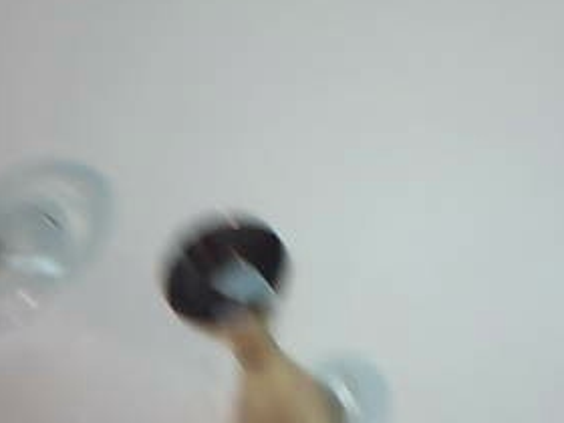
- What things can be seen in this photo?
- A dark round-topped object with a tan lower part, and two clear objects
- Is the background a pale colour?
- Yes, it's pale grey.
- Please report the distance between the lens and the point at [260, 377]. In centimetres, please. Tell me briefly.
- That's 35.5 centimeters.
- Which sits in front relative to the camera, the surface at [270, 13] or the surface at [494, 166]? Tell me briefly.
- The surface at [494, 166] sits closer.
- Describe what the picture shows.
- A blurry view of a pale surface with a dark, round-topped object that is tan lower down, and clear, glass-like objects to either side of it.
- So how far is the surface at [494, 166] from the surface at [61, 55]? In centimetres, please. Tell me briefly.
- ~29.0 centimeters
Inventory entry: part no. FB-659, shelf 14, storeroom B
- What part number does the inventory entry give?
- FB-659
